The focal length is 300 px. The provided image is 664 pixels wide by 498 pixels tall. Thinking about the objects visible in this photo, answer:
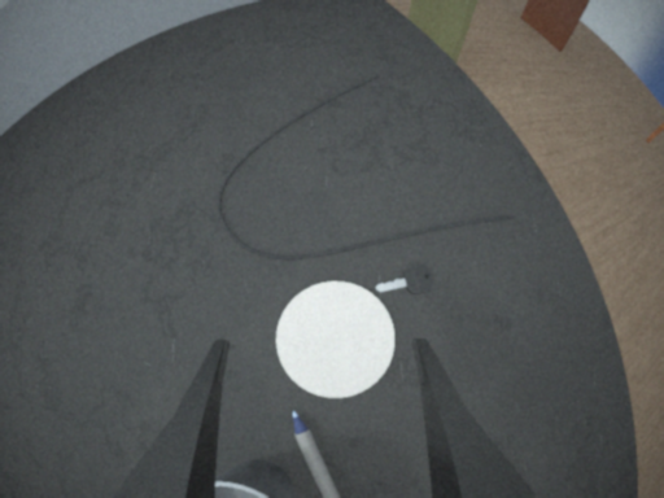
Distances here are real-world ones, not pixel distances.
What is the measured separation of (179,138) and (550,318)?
18.75 inches

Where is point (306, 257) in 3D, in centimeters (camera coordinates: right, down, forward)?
(-2.3, 0.8, 26.3)

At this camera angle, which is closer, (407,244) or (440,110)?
(407,244)

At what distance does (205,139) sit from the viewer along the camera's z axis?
31.8 centimetres

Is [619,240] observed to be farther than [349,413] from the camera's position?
Yes

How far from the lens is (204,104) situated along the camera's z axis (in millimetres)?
341

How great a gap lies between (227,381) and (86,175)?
0.35 meters

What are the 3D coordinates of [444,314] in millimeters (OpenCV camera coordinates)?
(101, 59, 248)

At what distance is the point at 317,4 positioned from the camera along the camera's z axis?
0.45m

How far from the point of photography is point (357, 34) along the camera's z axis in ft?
1.32

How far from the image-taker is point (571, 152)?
1.16 m

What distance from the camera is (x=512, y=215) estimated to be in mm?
279

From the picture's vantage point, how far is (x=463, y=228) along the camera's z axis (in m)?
0.28

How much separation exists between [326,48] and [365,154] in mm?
226

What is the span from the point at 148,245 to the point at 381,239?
9.42 inches

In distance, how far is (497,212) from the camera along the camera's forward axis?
0.28 m

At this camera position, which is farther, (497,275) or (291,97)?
(291,97)
